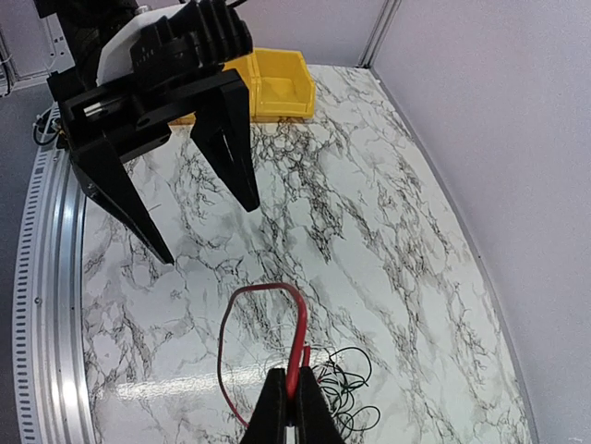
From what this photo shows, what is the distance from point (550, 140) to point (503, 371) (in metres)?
0.424

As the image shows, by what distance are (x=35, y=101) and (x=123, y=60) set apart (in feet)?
2.284

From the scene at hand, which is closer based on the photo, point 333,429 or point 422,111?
point 333,429

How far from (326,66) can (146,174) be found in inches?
22.24

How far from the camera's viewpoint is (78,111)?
0.421ft

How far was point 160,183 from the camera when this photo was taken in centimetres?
51.1

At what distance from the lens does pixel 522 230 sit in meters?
0.483

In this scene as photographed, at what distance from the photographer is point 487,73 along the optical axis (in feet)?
1.654

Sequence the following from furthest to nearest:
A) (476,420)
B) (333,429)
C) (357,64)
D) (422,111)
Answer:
1. (357,64)
2. (422,111)
3. (476,420)
4. (333,429)

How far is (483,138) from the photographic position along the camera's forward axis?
54.9cm

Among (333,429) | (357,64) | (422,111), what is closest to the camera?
(333,429)

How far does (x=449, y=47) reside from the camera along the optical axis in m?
0.582

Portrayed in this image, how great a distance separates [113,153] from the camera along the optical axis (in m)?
0.138

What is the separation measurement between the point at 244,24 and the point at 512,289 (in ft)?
2.122

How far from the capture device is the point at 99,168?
0.443 ft

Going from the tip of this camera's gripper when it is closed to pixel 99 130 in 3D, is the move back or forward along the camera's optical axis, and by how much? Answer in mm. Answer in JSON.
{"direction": "forward", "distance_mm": 48}

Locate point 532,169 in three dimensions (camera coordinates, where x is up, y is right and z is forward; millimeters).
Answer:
(89, 437, 449)

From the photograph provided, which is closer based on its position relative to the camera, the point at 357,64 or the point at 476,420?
the point at 476,420

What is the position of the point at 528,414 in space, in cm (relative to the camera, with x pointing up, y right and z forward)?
(-37.9, 46.9, 41.3)

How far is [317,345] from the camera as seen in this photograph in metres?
0.429

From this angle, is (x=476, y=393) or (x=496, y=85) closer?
(x=476, y=393)

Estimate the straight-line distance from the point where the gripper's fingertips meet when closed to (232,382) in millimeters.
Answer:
338

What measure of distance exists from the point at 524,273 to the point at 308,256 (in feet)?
1.363

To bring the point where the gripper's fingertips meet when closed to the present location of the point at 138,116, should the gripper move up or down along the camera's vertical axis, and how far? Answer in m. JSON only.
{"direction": "up", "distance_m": 0.105}

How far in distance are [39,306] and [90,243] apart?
0.131 meters

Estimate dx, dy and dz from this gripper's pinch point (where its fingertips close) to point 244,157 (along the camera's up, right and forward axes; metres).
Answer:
(0.089, -0.027, 0.095)

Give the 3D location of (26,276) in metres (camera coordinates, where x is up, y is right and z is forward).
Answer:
(-0.088, -0.409, 0.376)
